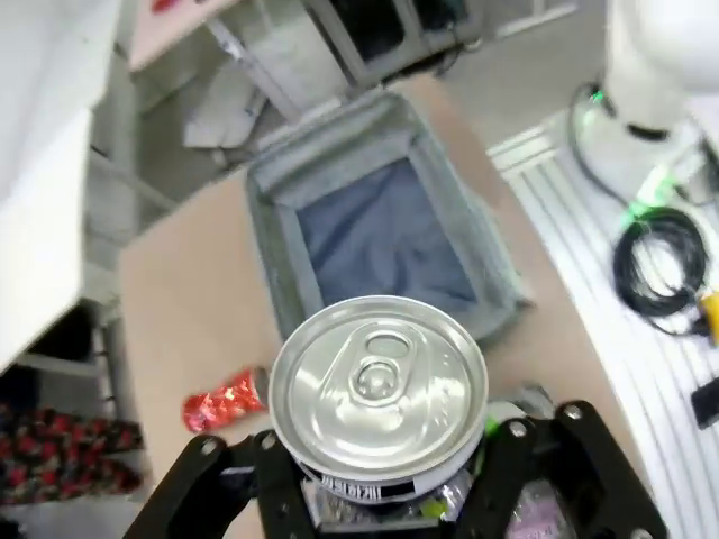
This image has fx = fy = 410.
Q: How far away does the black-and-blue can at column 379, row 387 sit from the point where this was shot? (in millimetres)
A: 103 mm.
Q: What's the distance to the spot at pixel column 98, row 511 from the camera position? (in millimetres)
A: 1303 mm.
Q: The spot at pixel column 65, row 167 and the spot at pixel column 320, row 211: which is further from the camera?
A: The spot at pixel column 65, row 167.
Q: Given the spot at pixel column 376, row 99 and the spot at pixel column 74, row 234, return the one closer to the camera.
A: The spot at pixel column 376, row 99.
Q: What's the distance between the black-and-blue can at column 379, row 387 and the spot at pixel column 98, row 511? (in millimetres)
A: 1942 mm.
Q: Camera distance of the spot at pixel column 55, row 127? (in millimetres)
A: 1140 mm.
